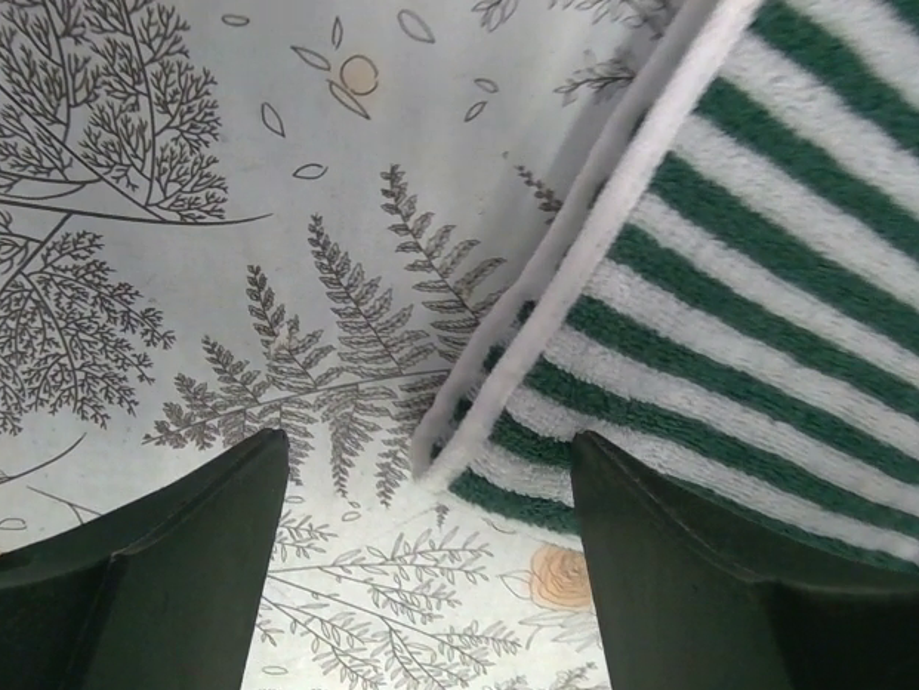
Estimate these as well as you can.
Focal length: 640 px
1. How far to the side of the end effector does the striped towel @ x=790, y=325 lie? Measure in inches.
right 4in
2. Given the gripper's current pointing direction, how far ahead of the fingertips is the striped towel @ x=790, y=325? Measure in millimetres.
35mm
